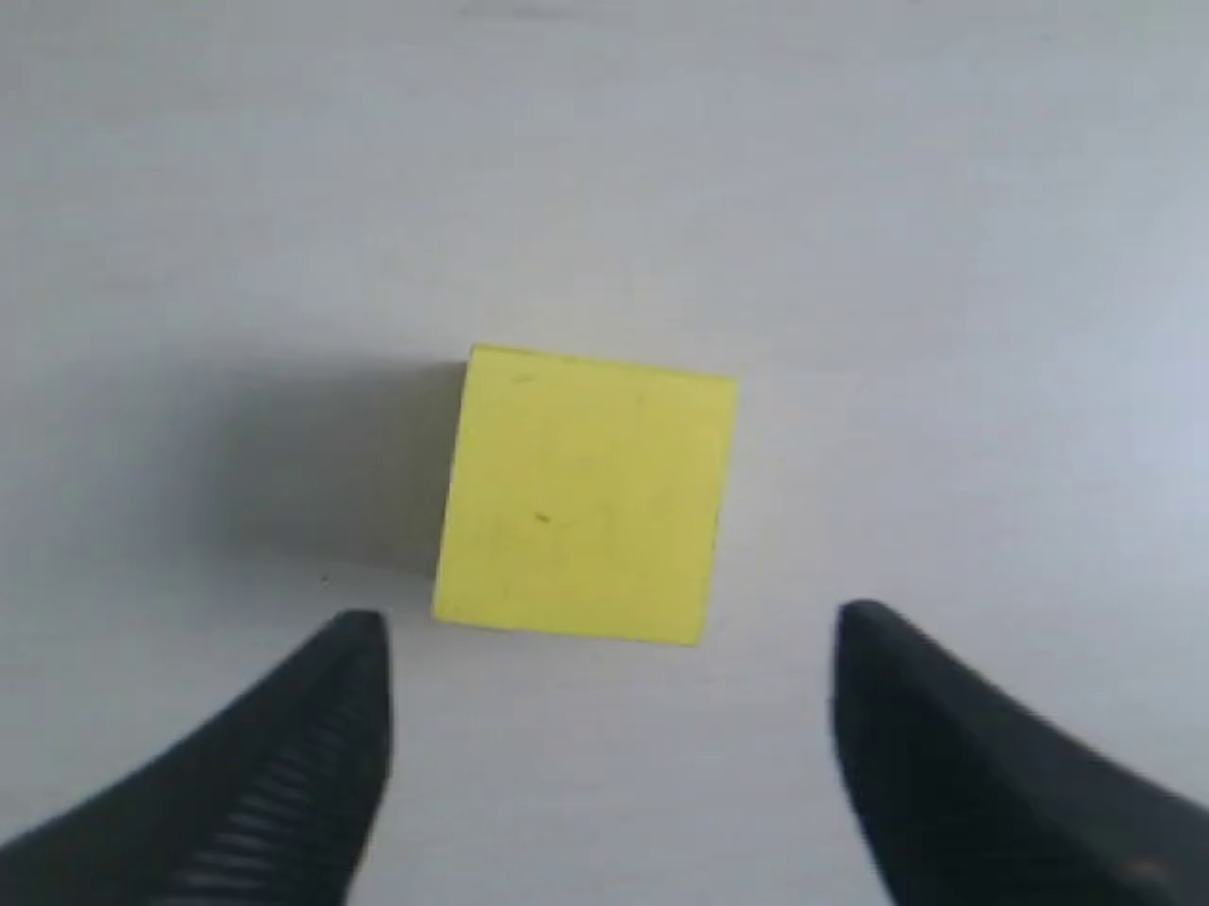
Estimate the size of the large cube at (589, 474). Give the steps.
True size ≈ 6.0 cm
Endpoints: (568, 633), (604, 364)
Size in the image = √((604 - 568)² + (633 - 364)²) = 271 px
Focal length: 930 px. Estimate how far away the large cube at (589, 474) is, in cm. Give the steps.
Distance = focal length · true size / size in the image = 930 · 6.0 / 271 = 20.6 cm
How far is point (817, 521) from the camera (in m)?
0.275
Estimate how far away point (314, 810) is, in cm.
9.2
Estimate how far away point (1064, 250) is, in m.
0.286
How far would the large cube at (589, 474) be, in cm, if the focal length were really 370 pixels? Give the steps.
Distance = focal length · true size / size in the image = 370 · 6.0 / 271 = 8.2 cm
